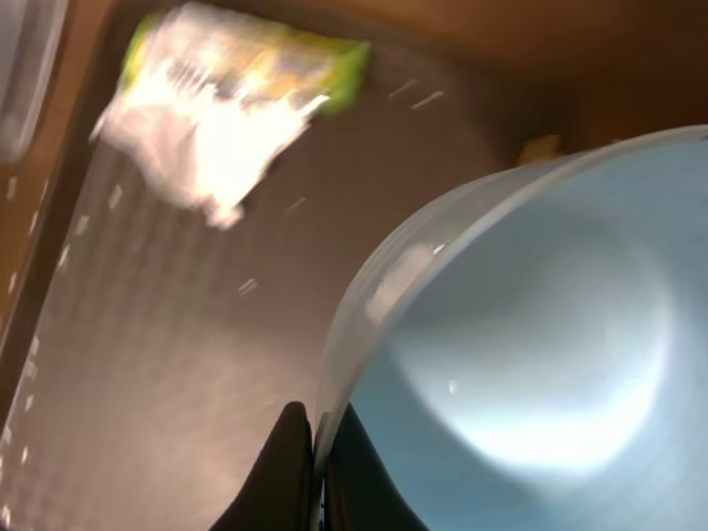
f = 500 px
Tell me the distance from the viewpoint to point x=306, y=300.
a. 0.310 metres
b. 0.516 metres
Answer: a. 0.310 metres
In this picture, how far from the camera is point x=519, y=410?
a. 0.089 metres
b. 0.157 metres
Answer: b. 0.157 metres
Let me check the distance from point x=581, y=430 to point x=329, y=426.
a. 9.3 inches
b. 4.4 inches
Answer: b. 4.4 inches
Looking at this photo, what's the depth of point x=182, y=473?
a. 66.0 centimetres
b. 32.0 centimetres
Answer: b. 32.0 centimetres
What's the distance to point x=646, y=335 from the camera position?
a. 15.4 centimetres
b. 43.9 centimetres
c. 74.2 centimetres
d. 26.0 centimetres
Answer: a. 15.4 centimetres
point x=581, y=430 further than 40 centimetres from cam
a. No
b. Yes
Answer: a. No
